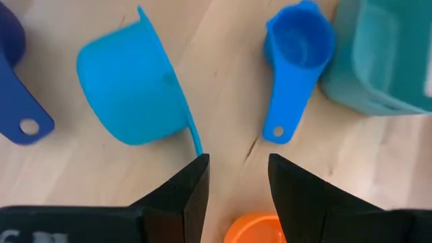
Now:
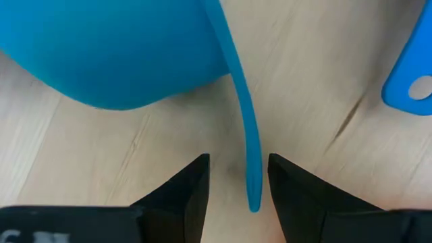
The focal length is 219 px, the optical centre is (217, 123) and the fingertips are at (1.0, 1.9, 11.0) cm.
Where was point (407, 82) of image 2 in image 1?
[271, 128]
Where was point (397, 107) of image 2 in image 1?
[269, 140]
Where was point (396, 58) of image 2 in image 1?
[266, 114]
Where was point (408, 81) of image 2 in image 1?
[272, 127]
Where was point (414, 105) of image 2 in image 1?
[276, 139]
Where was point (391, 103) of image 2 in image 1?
[266, 138]
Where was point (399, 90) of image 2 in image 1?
[269, 132]
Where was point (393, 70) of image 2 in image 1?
[265, 121]
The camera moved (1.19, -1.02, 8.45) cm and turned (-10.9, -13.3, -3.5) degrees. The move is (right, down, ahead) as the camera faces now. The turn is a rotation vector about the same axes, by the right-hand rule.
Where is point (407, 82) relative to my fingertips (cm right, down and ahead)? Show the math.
Match in image 1: (271, 128)
Lens distortion: small
With the camera's turn undone = (271, 128) rotated by (10.9, 13.3, 3.5) degrees = (331, 90)
Shift in x = 331 - 407 = -76 px
Pixels from centre = 331 - 217 = 114 px
Depth = (focal length · move right - pixels from centre · move ahead) / shift = (219 · 1.19 - 114 · 8.45) / (-76) = (260.61 - 963.3) / (-76) = -702.69 / (-76) = 9.2 cm
Right of the camera = (x - centre x) · depth / focal length = (407 - 217) · 9.2 / 219 = 8.0 cm
Down from the camera = (y - centre y) · depth / focal length = (82 - 123) · 9.2 / 219 = -1.7 cm
Offset = (right, down, depth) - fingertips = (8.0, -1.7, 9.2) - (1.0, 1.9, 11.0) = (7.0, -3.6, -1.8) cm
Between the fingers? no
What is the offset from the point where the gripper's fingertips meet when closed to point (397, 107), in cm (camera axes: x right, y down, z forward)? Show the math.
Match in image 1: (269, 140)
Lens distortion: small
With the camera's turn undone = (269, 140) rotated by (10.9, 13.3, 3.5) degrees = (327, 103)
Shift in x = 327 - 397 = -70 px
Pixels from centre = 327 - 217 = 110 px
Depth = (focal length · move right - pixels from centre · move ahead) / shift = (219 · 1.19 - 110 · 8.45) / (-70) = (260.61 - 929.5) / (-70) = -668.89 / (-70) = 9.6 cm
Right of the camera = (x - centre x) · depth / focal length = (397 - 217) · 9.6 / 219 = 7.9 cm
Down from the camera = (y - centre y) · depth / focal length = (107 - 123) · 9.6 / 219 = -0.7 cm
Offset = (right, down, depth) - fingertips = (7.9, -0.7, 9.6) - (1.0, 1.9, 11.0) = (6.9, -2.6, -1.4) cm
Between the fingers? no
